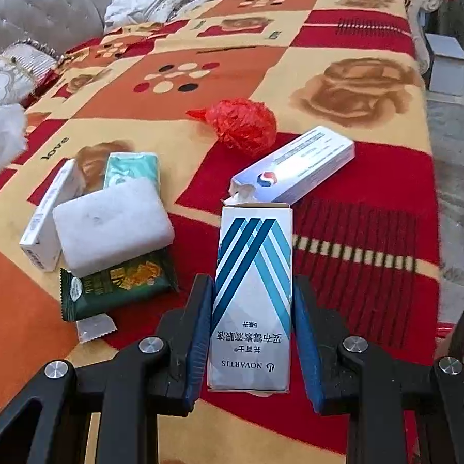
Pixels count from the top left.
- If you covered the right half of this photo with your hand, would most of the teal tissue pack still be visible?
A) no B) yes
- B
- If the two vertical halves of the frame changed places, would the teal tissue pack be found to the right of the centre line?
A) no B) yes
- B
